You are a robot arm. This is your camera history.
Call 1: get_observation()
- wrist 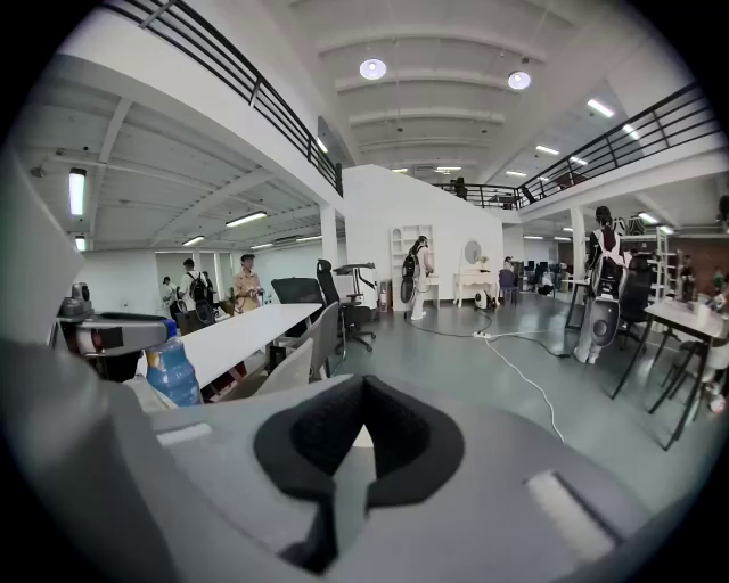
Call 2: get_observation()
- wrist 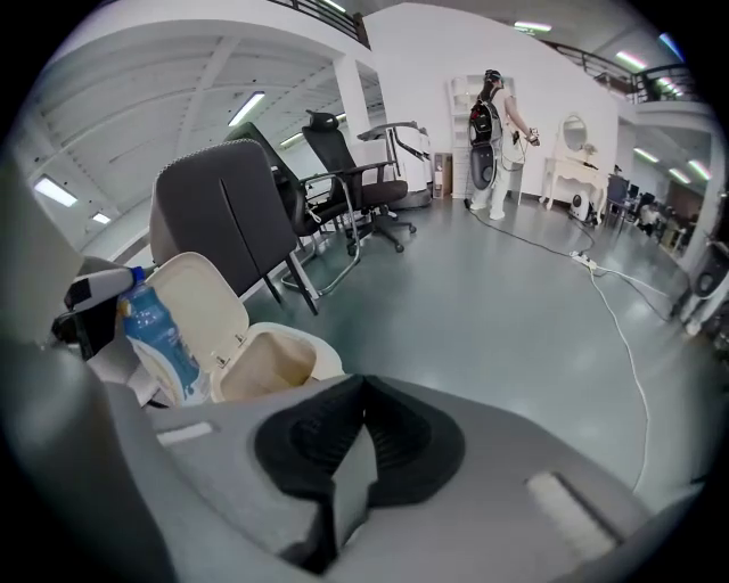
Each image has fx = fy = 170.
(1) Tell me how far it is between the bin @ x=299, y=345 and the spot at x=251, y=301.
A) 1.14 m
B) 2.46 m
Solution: A
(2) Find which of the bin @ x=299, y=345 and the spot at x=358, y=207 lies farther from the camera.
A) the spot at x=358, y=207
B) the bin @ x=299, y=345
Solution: A
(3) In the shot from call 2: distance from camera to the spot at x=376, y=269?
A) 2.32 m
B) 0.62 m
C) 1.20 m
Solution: C
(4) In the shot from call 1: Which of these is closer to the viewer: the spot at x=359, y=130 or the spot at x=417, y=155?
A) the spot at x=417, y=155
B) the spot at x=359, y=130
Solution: B
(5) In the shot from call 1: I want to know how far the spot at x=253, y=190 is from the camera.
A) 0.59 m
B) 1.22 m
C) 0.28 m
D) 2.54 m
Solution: D
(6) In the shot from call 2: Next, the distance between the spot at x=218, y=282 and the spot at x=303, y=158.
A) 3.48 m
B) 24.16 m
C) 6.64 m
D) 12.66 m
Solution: C
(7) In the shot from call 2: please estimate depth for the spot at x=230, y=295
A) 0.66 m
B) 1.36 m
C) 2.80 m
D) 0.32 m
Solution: D
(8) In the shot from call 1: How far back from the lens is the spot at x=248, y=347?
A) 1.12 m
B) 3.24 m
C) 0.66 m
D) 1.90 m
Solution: C
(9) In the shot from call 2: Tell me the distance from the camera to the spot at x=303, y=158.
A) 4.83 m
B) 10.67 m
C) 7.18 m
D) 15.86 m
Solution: A
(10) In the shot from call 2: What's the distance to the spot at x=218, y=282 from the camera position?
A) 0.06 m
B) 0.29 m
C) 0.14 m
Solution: B
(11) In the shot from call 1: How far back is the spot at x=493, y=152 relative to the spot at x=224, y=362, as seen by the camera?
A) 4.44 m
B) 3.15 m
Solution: A
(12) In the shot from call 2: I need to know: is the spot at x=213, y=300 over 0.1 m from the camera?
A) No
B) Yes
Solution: B
